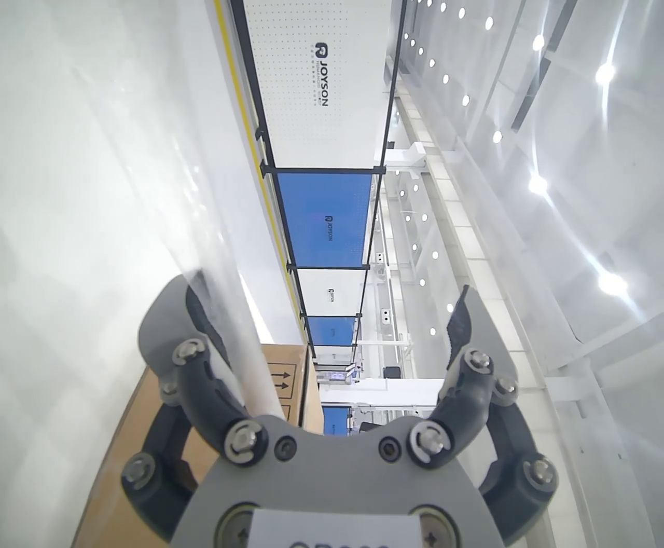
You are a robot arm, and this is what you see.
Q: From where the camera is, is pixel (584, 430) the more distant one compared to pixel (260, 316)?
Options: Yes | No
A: Yes
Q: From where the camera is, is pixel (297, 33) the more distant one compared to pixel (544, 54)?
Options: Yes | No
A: No
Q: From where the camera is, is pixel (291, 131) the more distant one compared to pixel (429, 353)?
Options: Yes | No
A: No
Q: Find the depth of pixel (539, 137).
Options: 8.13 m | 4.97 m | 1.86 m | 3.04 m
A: 8.13 m
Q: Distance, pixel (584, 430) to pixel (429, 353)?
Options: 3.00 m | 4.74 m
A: 4.74 m
